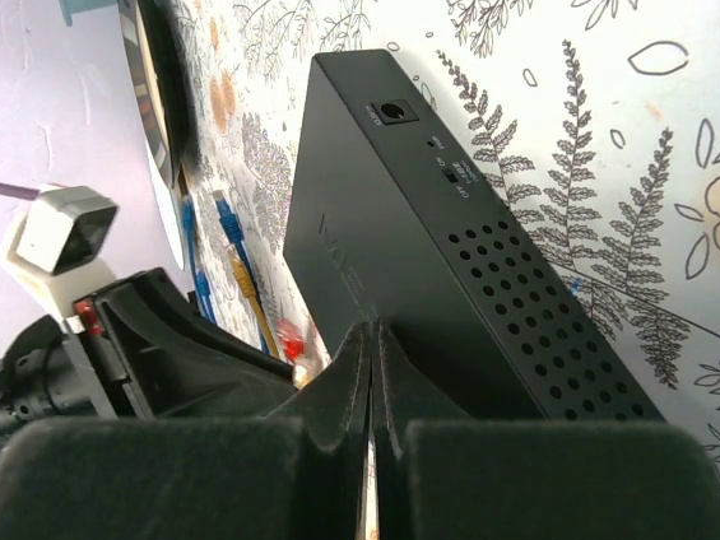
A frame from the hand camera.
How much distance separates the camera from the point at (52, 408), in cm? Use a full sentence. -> The image puts the point at (52, 408) at a depth of 29.2 cm.
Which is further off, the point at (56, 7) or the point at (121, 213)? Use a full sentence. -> Of the point at (56, 7) and the point at (121, 213), the one farther from the camera is the point at (121, 213).
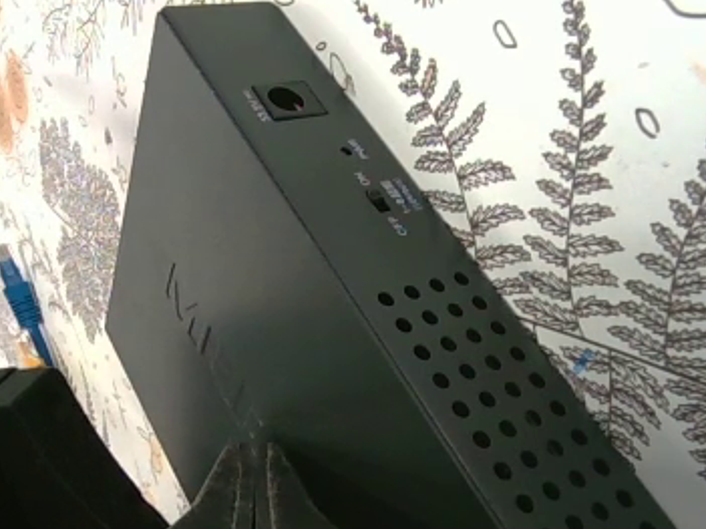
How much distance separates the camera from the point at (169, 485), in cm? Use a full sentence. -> The image puts the point at (169, 485) at a depth of 27.5 cm.
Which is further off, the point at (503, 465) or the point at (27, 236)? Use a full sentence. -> Of the point at (503, 465) and the point at (27, 236), the one farther from the camera is the point at (27, 236).
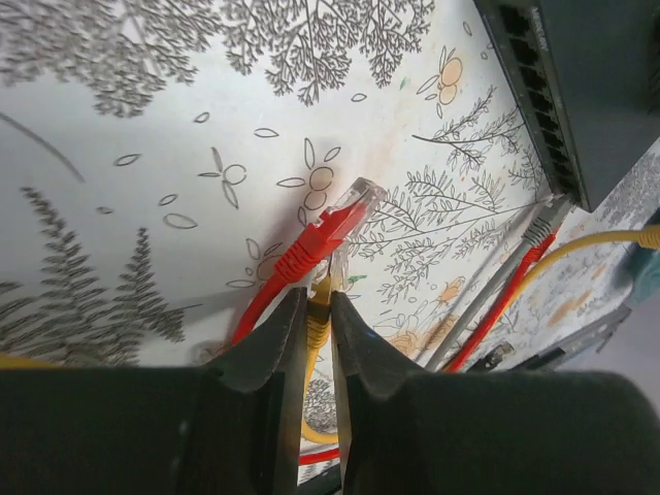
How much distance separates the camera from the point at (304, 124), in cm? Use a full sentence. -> The image puts the point at (304, 124) at a depth of 12.2 cm.
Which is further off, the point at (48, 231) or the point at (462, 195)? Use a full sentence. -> Of the point at (48, 231) and the point at (462, 195), the one farther from the camera is the point at (462, 195).
